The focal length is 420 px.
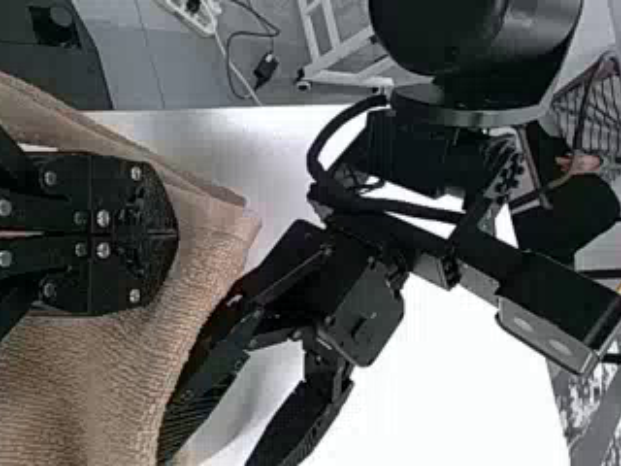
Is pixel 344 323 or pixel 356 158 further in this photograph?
pixel 356 158

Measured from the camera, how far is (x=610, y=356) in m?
1.489

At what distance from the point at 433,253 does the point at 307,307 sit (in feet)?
0.222

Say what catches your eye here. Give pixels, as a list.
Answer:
- towel (96, 379)

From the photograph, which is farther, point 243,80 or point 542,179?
point 542,179

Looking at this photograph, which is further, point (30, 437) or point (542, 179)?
point (542, 179)

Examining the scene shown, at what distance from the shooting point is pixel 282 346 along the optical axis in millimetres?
318

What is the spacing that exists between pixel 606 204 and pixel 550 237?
0.252 m

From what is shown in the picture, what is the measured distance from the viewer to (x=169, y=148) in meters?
0.286

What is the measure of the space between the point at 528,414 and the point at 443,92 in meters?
0.512

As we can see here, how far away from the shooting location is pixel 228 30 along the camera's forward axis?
1335mm

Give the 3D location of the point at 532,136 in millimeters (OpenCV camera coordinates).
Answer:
(901, -390, 1681)

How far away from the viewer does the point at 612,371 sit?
137.78 inches

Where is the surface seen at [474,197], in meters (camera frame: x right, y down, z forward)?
(0.089, -0.020, 0.227)

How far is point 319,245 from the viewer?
0.703 ft

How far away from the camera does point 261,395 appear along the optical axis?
11.83 inches

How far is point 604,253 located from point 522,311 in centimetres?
448.0

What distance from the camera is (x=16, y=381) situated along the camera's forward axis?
7.40 inches
